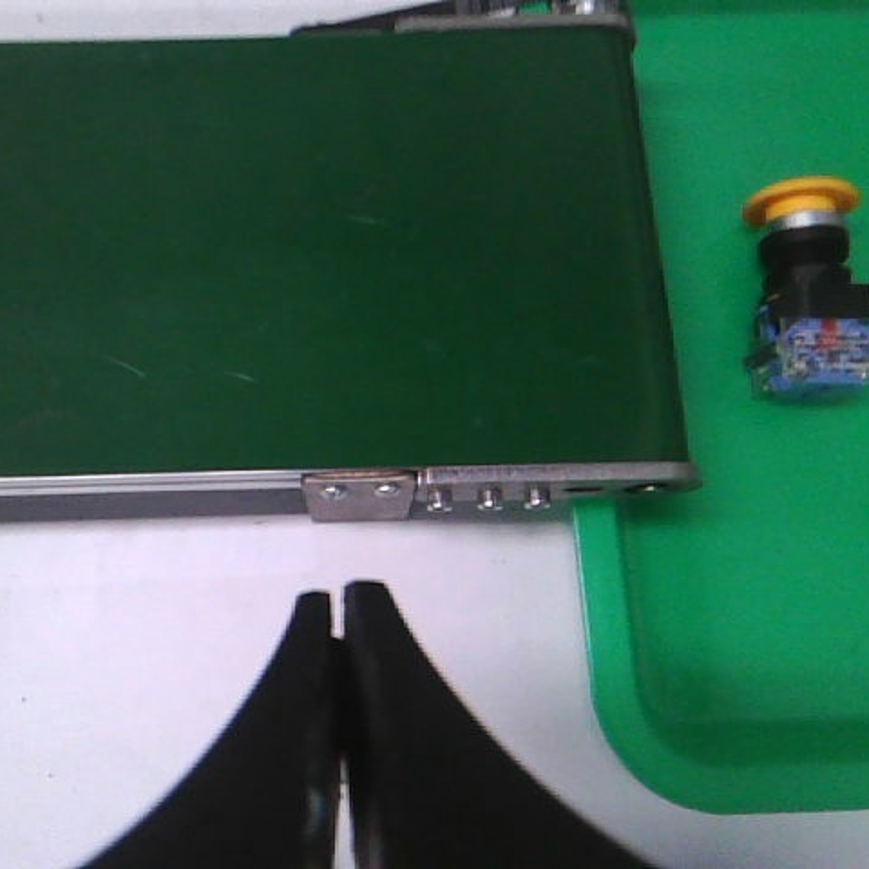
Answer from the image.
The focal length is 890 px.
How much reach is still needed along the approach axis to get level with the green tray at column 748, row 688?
~153 millimetres.
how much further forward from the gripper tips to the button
~205 millimetres.
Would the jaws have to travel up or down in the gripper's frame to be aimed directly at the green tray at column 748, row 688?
Down.
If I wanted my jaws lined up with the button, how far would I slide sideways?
158 millimetres right.
